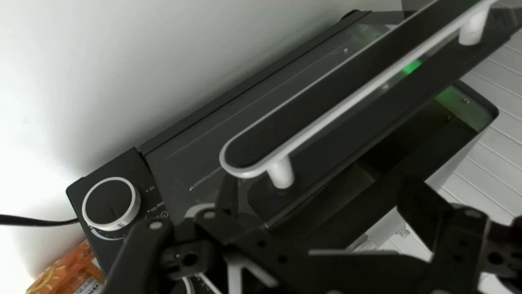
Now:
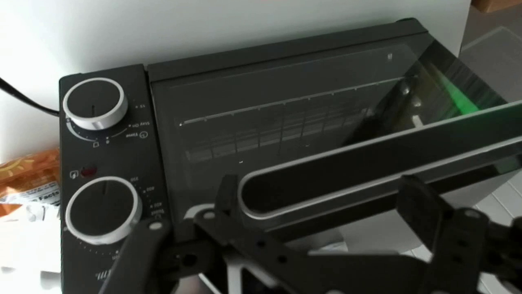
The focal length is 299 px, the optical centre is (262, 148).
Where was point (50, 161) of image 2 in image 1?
[80, 260]
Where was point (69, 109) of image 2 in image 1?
[91, 220]
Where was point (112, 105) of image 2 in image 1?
[128, 202]
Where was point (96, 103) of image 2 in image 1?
[113, 205]
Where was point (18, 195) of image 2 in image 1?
out of view
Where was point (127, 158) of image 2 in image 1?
hidden
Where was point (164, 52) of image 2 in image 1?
[148, 126]
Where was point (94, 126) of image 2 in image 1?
[119, 226]
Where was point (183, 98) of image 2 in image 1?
[183, 165]
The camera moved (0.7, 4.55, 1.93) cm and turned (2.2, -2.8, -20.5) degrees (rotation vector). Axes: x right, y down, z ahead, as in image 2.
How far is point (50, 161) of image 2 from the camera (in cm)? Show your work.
Match in image 1: (80, 260)
Lens distortion: small
Corrected for the turn = (80, 260) rotated by (-2.2, 2.8, 20.5) degrees = (69, 202)
Parallax in y = 202 - 161 = 41 px
Pixels from centre = 202 - 148 = 54 px
Depth = (focal length × move down - pixels from centre × move ahead) / parallax = (299 × 4.55 - 54 × 1.93) / 41 = (1360.45 - 104.22) / 41 = 1256.23 / 41 = 30.6 cm
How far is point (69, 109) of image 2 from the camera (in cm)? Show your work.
Match in image 1: (91, 220)
Lens distortion: small
Corrected for the turn = (91, 220) rotated by (-2.2, 2.8, 20.5) degrees = (93, 169)
Parallax in y = 169 - 109 = 60 px
Pixels from centre = 169 - 148 = 21 px
Depth = (focal length × move down - pixels from centre × move ahead) / parallax = (299 × 4.55 - 21 × 1.93) / 60 = (1360.45 - 40.53) / 60 = 1319.92 / 60 = 22.0 cm
